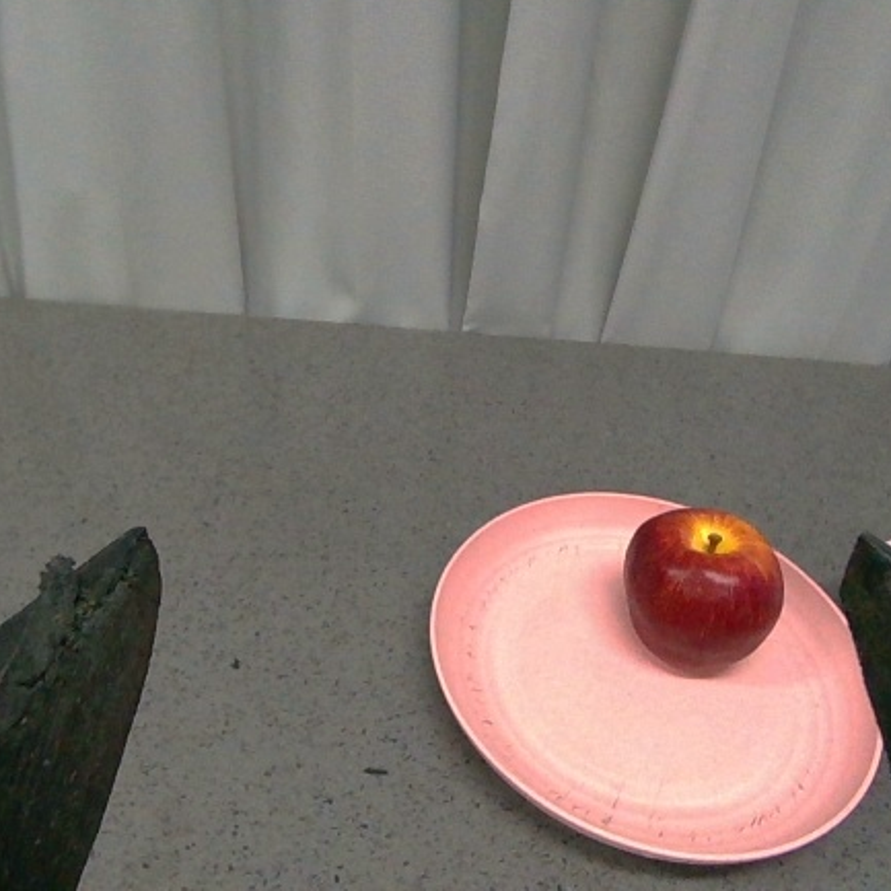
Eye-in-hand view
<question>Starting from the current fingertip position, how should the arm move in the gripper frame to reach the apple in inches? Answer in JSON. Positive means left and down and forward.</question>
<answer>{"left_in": -5.1, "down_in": 8.1, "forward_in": 8.7}</answer>
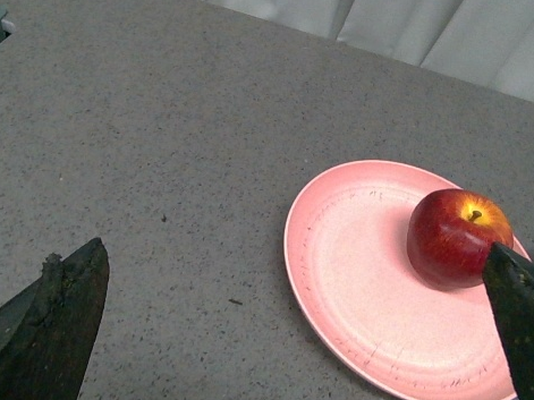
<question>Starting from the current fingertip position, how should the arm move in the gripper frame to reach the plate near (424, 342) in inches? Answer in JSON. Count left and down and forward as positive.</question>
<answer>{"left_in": -4.9, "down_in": 8.7, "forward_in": 6.3}</answer>
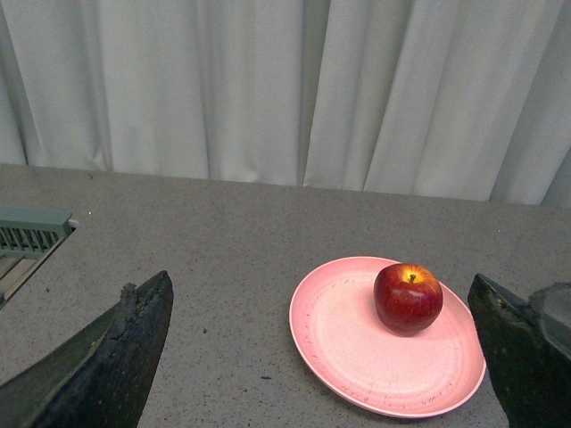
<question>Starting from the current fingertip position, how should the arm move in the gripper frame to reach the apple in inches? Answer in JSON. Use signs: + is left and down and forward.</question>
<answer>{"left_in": -5.0, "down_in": 8.0, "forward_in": 8.9}</answer>
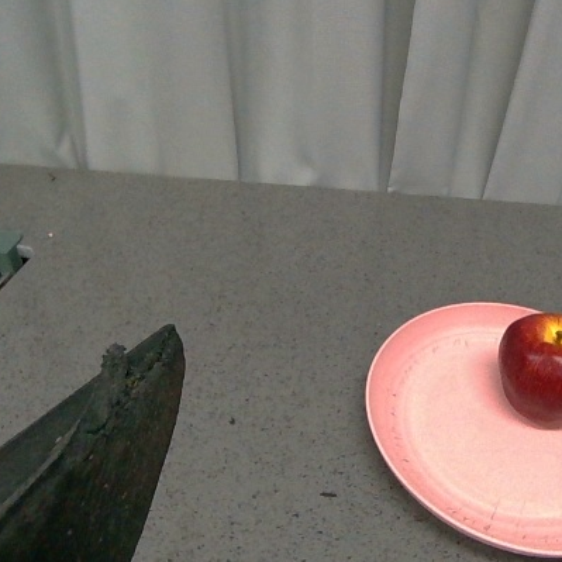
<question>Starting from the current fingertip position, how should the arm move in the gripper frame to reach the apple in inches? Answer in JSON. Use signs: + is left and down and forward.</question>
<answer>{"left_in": -5.0, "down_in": 8.2, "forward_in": 8.6}</answer>
